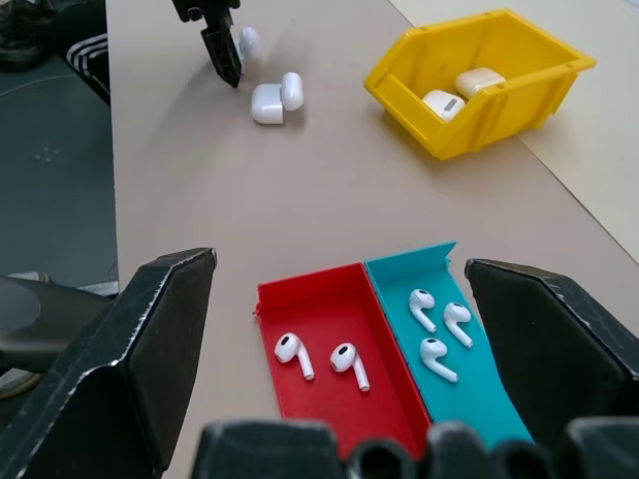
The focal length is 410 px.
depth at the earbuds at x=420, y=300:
27.6 centimeters
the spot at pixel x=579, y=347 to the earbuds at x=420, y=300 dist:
21.5 centimeters
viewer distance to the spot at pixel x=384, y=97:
39.4 centimeters
